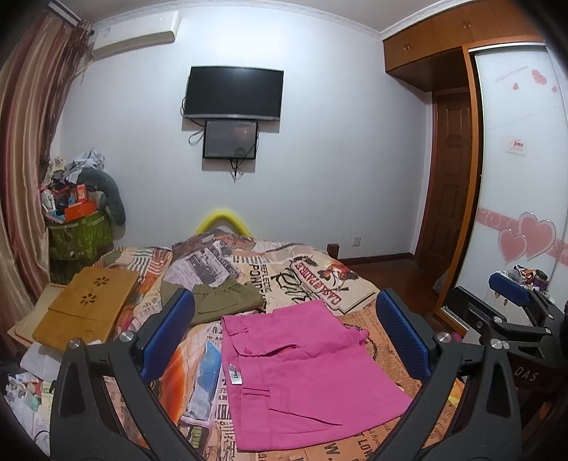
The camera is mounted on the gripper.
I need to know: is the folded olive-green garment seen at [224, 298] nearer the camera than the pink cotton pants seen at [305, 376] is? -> No
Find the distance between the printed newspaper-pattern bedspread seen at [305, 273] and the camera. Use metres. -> 0.815
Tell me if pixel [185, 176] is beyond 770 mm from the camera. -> Yes
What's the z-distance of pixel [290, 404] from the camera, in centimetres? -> 26.6
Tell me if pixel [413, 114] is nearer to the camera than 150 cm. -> No
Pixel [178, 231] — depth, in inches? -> 64.2
